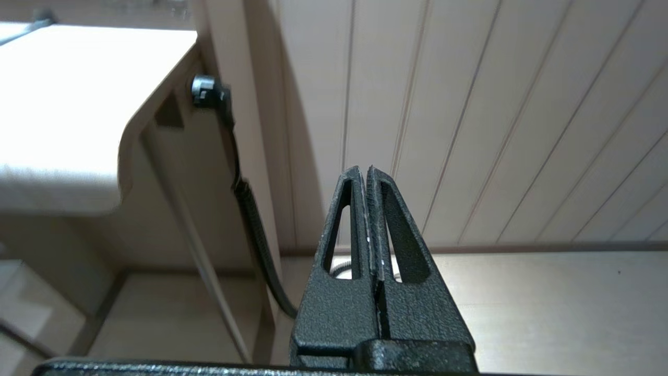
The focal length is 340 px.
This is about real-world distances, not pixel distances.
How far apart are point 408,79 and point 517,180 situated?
35.6 cm

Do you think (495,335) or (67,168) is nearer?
(67,168)

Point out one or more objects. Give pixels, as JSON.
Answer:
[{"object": "black cable", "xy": [255, 225]}]

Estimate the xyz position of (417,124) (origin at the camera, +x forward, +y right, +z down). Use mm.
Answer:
(653, 156, -122)

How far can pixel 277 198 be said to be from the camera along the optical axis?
0.792 metres

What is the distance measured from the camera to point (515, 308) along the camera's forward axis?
0.780 metres

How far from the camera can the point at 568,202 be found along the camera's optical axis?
78.1 cm

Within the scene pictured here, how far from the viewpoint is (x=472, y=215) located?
81.9 centimetres

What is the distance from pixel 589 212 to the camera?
31.65 inches

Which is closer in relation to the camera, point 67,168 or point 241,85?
point 67,168

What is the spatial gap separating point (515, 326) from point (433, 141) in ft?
1.493

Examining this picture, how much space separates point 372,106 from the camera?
0.632 metres

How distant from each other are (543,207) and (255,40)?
721mm

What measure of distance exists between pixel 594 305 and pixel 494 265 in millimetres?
225

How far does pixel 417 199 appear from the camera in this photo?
31.11 inches

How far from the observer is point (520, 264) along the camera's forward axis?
861 millimetres

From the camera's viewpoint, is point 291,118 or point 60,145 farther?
point 291,118

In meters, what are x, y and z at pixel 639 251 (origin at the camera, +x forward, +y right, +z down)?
(0.877, 0.789, 0.165)
